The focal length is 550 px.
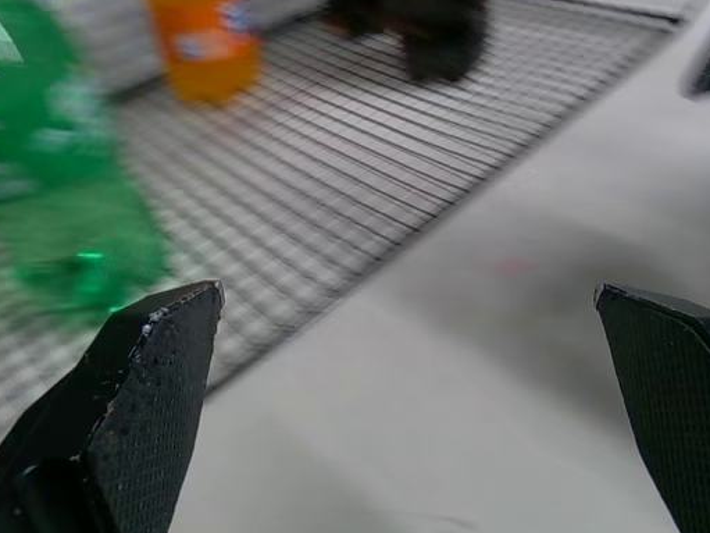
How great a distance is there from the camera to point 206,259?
252mm

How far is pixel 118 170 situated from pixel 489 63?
0.854ft

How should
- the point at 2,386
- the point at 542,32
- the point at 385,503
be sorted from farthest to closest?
the point at 542,32 > the point at 2,386 > the point at 385,503

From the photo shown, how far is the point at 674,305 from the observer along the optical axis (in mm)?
80

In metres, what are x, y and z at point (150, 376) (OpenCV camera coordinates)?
(-0.026, 0.014, 0.071)

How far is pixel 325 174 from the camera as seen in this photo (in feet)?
0.957

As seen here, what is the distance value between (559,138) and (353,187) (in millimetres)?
115

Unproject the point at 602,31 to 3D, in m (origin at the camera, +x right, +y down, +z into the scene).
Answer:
(0.175, -0.166, 0.380)

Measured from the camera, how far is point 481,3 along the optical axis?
1.046 feet

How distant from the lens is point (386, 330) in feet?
0.675

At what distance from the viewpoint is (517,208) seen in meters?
0.251

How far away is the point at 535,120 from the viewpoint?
30.8cm

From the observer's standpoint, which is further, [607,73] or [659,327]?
[607,73]

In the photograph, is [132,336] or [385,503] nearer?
[132,336]

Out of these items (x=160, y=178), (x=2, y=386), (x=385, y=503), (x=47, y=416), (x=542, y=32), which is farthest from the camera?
(x=542, y=32)

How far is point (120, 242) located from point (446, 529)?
0.158 meters

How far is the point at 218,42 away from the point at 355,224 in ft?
0.523

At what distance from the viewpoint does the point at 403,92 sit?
1.151 ft

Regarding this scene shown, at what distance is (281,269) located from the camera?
24.1cm

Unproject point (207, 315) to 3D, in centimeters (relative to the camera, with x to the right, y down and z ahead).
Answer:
(-2.5, 0.8, 9.5)

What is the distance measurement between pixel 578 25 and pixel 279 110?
226 mm

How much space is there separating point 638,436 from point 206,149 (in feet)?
0.958

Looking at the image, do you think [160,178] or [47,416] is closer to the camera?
[47,416]
